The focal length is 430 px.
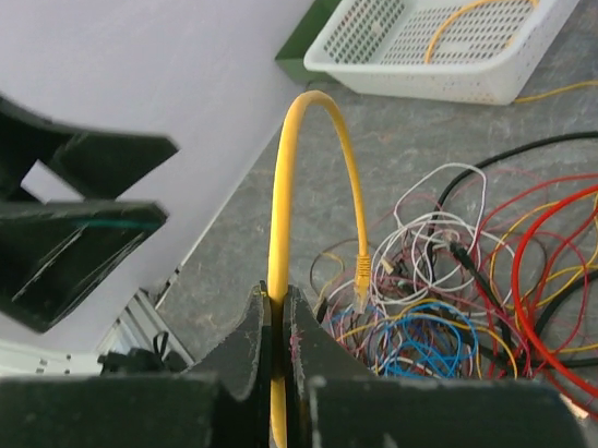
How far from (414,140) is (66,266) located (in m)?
0.501

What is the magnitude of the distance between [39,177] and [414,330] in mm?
620

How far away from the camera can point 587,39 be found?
1.704 ft

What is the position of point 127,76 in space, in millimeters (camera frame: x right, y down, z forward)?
(-290, -249, 715)

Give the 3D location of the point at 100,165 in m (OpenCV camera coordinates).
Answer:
(-0.135, -0.040, 0.286)

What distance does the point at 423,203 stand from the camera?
0.540 m

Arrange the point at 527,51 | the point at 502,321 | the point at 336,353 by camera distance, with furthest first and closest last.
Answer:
1. the point at 527,51
2. the point at 502,321
3. the point at 336,353

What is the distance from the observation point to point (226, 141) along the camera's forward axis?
860 millimetres

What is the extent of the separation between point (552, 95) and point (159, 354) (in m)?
0.658

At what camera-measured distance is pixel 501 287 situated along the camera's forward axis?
16.92 inches

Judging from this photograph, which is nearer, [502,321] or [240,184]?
[502,321]

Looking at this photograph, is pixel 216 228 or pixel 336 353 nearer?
pixel 336 353

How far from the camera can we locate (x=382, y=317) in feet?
1.610

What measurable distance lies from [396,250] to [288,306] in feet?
1.400

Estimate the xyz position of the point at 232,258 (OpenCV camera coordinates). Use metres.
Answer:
(-0.111, 0.059, 0.713)

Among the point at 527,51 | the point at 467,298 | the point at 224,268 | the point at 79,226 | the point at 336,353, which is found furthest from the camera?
the point at 224,268

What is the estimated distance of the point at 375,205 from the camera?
1.921ft

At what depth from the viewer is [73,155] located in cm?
27.9

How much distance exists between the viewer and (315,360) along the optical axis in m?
0.083

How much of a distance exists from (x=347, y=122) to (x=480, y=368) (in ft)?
1.470

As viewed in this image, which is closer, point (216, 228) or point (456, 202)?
point (456, 202)

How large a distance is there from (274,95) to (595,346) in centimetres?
71.7

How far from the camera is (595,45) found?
509mm
